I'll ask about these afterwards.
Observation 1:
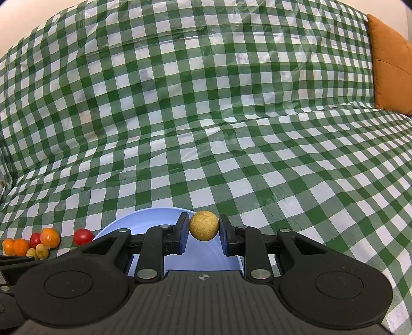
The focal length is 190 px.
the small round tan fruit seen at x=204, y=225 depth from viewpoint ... 12 cm.
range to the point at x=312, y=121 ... 43 cm.
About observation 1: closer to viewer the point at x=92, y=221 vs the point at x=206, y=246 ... The point at x=206, y=246.
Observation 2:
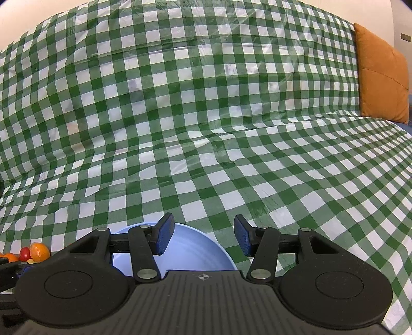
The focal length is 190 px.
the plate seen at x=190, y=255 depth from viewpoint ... 22 cm.
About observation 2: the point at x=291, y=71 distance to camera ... 47 cm.
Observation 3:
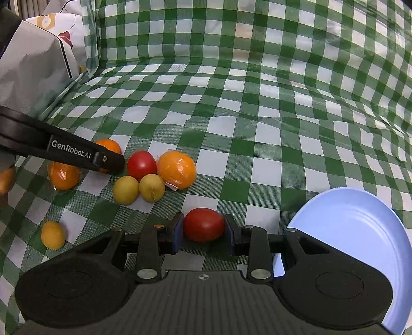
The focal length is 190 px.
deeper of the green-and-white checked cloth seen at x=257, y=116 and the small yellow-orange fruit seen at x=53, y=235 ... The green-and-white checked cloth.
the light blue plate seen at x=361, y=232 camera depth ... 15 cm.
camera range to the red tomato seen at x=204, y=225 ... 13 cm.
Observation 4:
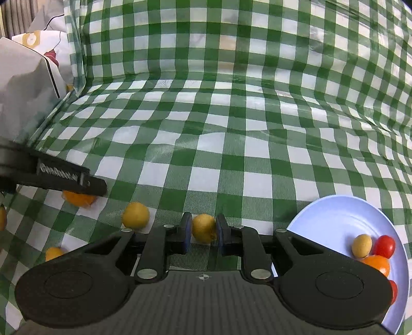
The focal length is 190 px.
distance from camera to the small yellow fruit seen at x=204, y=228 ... 13 cm.
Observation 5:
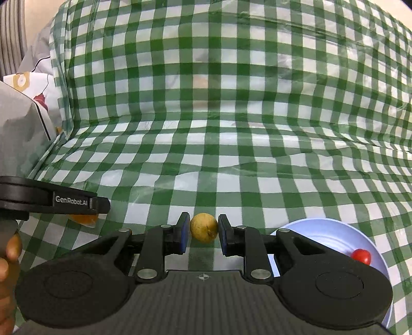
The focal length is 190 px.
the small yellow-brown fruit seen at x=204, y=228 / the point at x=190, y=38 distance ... 37 cm.
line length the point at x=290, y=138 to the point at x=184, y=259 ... 29 cm.
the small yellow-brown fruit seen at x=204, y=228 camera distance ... 13 cm.
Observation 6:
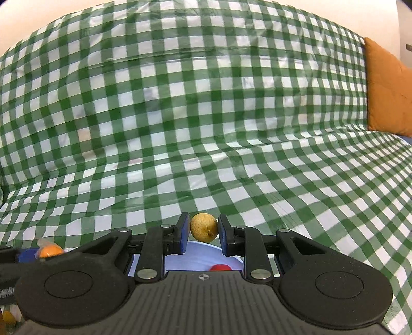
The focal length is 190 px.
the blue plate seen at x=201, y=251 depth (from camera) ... 23 cm.
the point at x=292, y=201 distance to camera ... 31 cm.
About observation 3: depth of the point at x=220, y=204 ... 18 cm.
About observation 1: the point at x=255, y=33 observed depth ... 39 cm.
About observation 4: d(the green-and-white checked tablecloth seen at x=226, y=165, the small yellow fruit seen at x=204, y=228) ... 11 cm.
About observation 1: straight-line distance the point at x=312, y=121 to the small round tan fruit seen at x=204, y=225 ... 44 cm.
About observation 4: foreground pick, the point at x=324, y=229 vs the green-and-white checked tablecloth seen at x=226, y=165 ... The point at x=324, y=229.
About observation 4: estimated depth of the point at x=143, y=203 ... 20 cm.
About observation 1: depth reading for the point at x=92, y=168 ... 38 cm.
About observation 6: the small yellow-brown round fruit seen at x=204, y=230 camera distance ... 13 cm.
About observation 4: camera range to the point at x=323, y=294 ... 4 cm.
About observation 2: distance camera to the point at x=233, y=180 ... 33 cm.
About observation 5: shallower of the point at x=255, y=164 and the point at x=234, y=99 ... The point at x=255, y=164.
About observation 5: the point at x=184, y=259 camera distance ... 20 cm.
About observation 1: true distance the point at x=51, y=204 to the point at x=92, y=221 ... 14 cm.
